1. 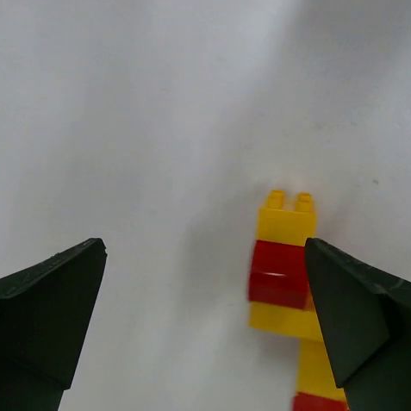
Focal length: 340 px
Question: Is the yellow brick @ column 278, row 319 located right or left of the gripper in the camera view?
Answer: Right

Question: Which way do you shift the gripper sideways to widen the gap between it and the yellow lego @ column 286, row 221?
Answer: Left

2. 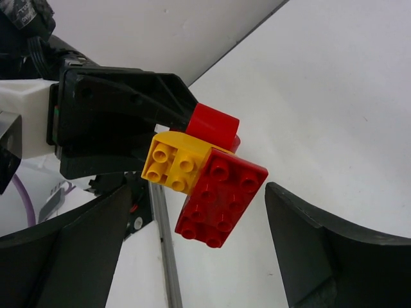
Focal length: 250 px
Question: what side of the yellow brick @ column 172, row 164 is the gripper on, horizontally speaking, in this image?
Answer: Right

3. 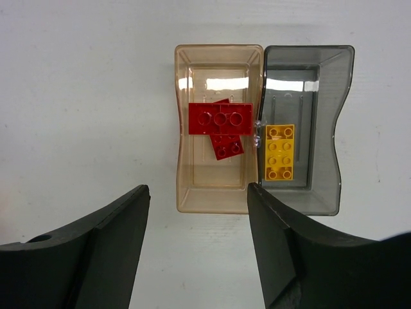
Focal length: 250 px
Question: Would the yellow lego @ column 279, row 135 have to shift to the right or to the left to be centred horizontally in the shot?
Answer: Left

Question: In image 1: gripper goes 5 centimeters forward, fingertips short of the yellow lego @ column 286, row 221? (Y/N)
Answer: N

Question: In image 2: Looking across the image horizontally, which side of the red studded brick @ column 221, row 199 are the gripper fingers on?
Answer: Left

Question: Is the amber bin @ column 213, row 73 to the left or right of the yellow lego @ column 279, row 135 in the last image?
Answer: Left

